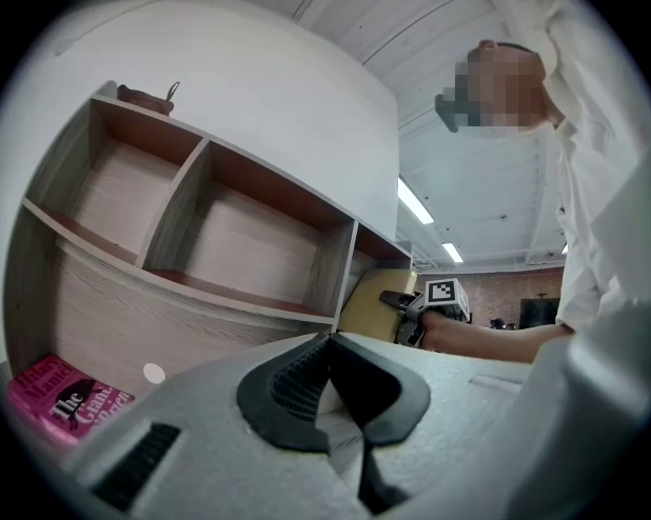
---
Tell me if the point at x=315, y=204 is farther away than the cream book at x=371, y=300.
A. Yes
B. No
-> B
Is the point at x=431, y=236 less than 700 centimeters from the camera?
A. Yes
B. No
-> A
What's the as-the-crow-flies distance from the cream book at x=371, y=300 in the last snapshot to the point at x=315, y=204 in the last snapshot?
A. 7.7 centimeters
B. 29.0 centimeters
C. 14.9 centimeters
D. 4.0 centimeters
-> B
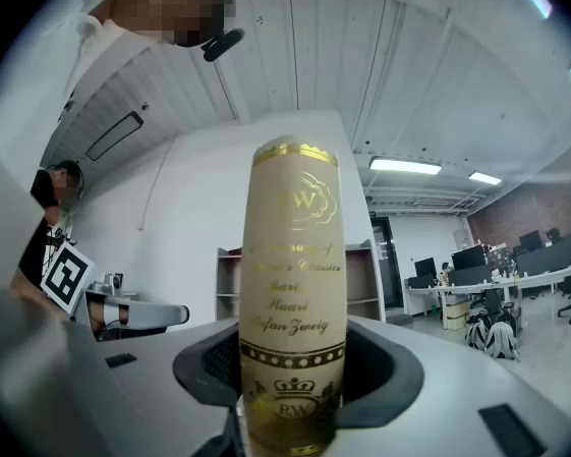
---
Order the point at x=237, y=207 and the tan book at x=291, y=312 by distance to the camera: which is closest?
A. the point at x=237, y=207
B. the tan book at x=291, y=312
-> B
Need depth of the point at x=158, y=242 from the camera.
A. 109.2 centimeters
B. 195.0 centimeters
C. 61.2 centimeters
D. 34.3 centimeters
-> A
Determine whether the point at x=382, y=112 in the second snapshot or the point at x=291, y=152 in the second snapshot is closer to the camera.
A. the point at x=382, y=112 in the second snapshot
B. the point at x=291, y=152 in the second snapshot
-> B
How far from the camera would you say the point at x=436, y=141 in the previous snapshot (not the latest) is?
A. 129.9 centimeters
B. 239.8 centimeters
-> A
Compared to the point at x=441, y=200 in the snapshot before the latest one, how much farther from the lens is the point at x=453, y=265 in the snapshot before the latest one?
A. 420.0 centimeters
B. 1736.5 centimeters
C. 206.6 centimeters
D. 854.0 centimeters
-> C
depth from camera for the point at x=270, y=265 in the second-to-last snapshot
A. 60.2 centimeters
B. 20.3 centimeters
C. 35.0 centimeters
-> C
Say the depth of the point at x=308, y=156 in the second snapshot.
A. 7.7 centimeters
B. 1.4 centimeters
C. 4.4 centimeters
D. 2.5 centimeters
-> A
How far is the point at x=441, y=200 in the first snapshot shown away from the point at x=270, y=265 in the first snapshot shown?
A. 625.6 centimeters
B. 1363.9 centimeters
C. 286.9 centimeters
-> C
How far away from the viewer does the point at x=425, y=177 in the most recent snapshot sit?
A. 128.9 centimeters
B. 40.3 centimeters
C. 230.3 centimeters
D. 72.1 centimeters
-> C
